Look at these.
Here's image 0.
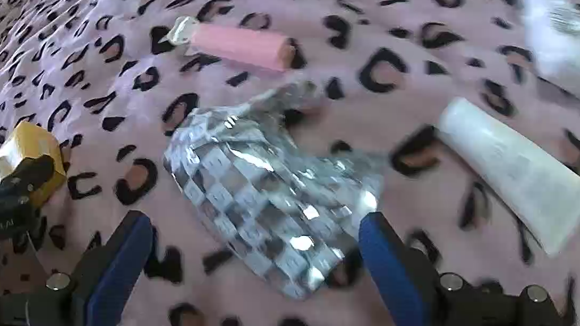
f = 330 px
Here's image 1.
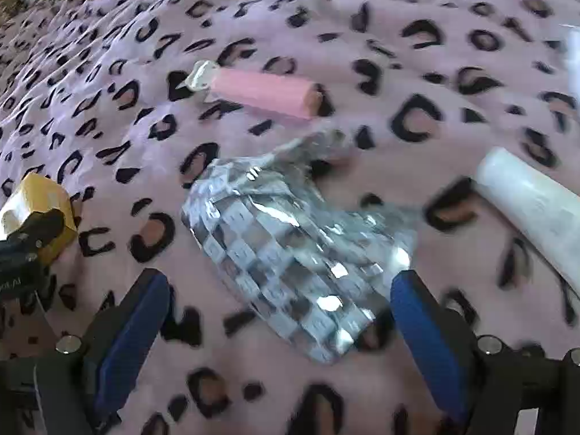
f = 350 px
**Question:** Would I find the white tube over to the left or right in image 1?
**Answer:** Right

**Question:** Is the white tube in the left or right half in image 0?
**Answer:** Right

